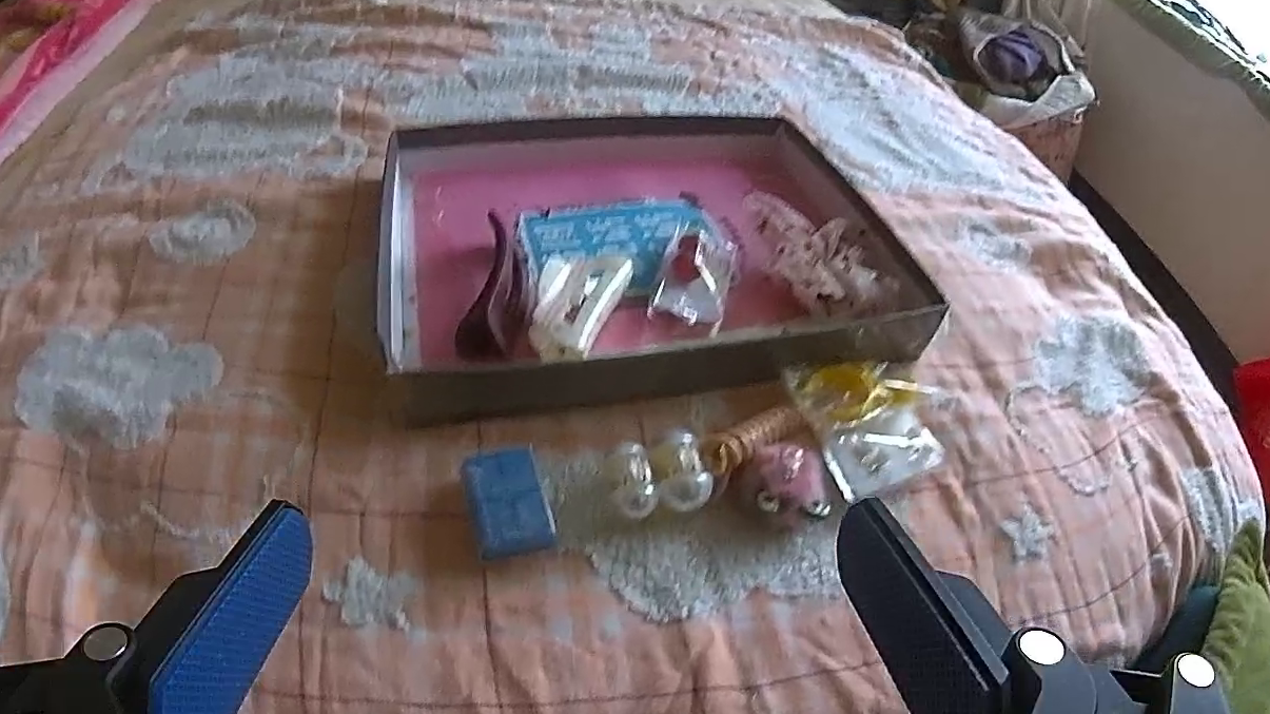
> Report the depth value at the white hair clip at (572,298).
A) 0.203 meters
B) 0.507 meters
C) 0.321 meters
C
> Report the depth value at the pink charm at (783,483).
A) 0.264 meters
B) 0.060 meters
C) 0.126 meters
A
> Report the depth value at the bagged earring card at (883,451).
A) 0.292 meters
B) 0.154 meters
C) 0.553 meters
A
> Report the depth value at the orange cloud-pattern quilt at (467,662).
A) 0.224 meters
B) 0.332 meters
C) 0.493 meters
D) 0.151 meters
A
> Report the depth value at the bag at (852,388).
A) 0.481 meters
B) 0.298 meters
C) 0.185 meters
B
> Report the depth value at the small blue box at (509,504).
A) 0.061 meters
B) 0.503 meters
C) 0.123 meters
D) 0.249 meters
D
